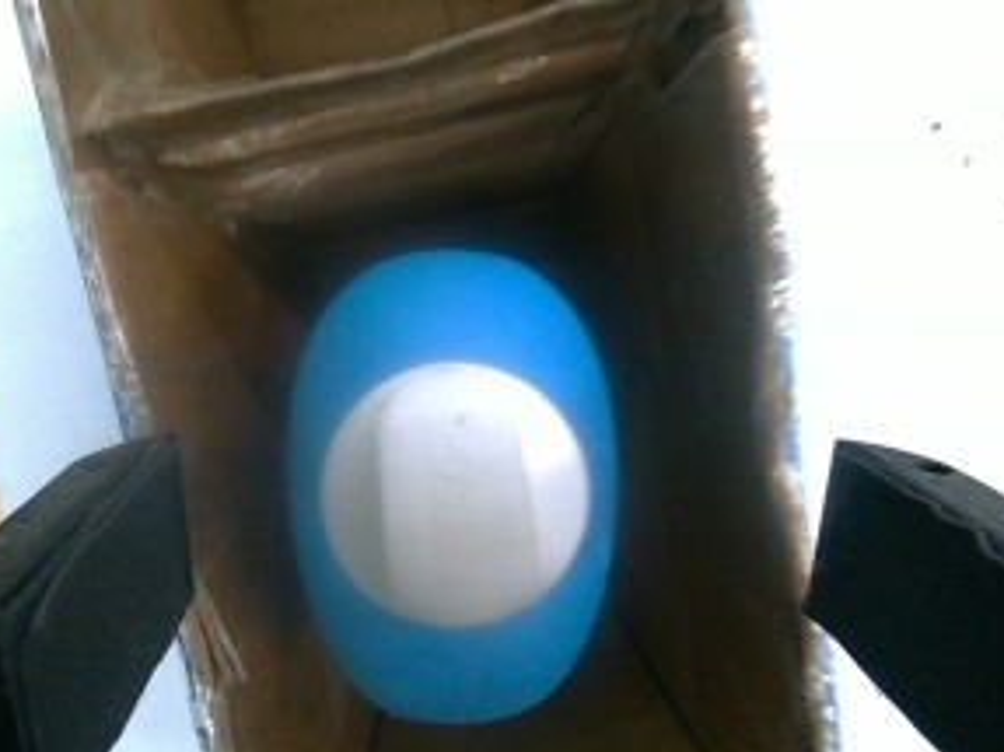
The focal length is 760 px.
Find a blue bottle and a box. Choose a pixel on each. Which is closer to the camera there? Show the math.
Blue bottle: at (453, 508), depth ≈ 8.9 cm
Box: at (711, 351), depth ≈ 13.5 cm
Comparison: 8.9 < 13.5
Closer to the camera: blue bottle
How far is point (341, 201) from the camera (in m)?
0.206
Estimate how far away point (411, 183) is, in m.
0.199
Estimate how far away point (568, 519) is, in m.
0.093
